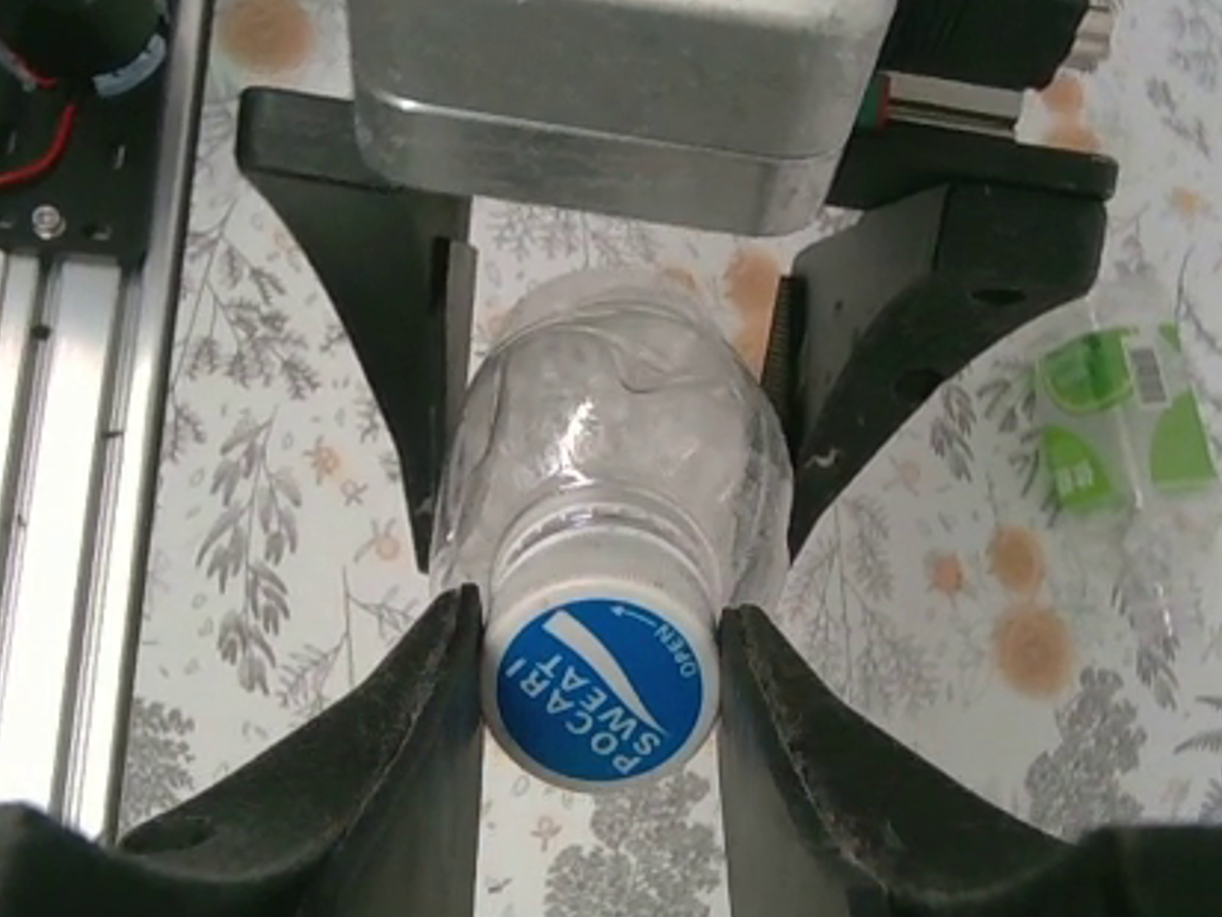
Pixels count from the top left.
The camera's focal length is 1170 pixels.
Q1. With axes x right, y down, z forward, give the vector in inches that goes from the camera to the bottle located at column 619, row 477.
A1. 0.0, 0.0, 6.8

